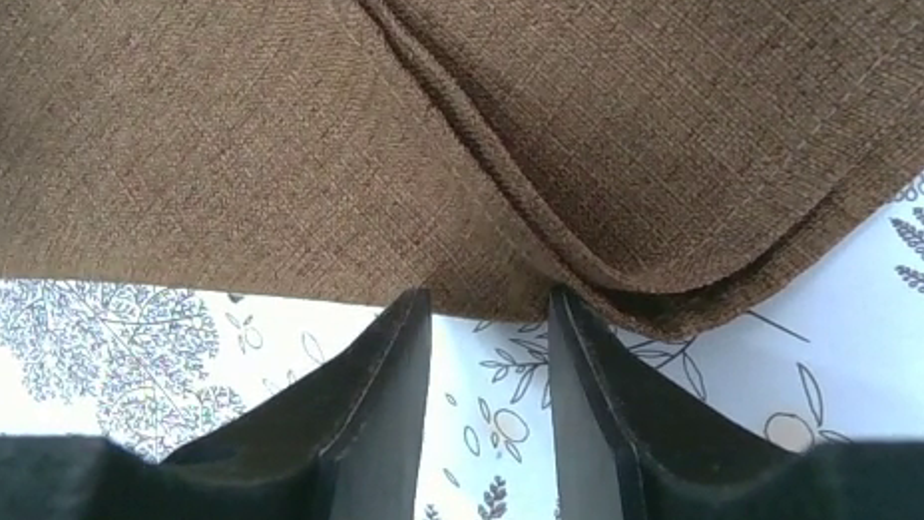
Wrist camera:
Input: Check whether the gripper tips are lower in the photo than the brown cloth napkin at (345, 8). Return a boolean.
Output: true
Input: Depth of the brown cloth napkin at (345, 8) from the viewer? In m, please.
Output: around 0.152 meters
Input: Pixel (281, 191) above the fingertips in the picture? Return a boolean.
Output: true
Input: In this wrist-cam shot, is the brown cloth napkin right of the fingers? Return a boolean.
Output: false
